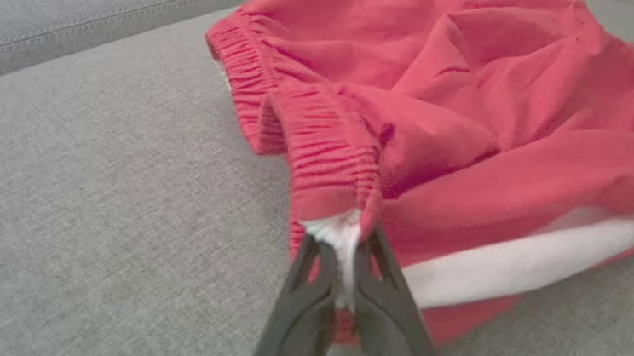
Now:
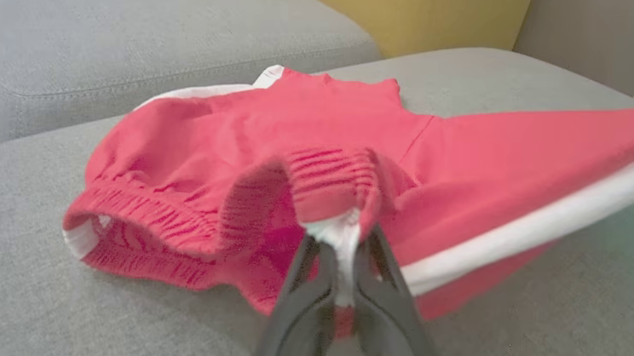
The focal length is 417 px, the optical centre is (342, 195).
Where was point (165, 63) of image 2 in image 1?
[75, 9]
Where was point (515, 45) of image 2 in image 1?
out of view
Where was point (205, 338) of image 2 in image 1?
[134, 333]
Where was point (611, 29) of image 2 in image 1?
out of view
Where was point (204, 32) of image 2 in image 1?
out of view
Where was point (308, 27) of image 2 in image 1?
out of view
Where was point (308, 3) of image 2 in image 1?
out of view
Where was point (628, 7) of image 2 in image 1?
out of view
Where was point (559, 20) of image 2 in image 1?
out of view
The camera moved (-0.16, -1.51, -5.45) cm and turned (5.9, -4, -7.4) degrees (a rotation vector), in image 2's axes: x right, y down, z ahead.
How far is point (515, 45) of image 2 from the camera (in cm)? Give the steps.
Match in image 1: out of view, so can't triangulate
Estimated depth ≈ 88.3 cm
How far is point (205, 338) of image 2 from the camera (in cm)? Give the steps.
Match in image 1: (134, 333)
Lens distortion: small
Without the rotation = (134, 333) rotated by (-5.9, 4, 7.4) degrees = (144, 350)
Parallax in x = 144 - 205 = -61 px
Pixels from centre = 144 - 342 = -198 px
Depth = (focal length * move right - pixels from centre * move ahead) / parallax = (417 * (-0.16) - (-198) * (-5.45)) / (-61) = (-66.72 - 1079.1) / (-61) = -1145.82 / (-61) = 18.8 cm
